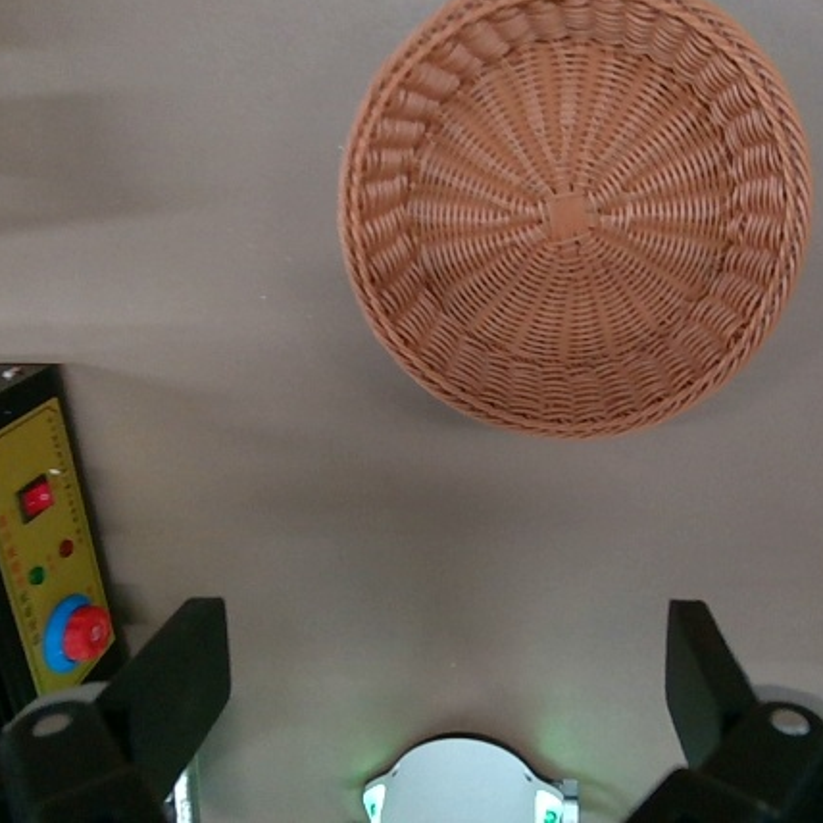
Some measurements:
How far ahead, along the approach direction, is the basket at (x=572, y=199) from the gripper fingers (metres)? Digits only.
0.362
The basket at (x=572, y=199) — left of the gripper or not? Write 1 for yes and 0 for no.
0
gripper cam: up or down to line up with the basket at (x=572, y=199)?
up
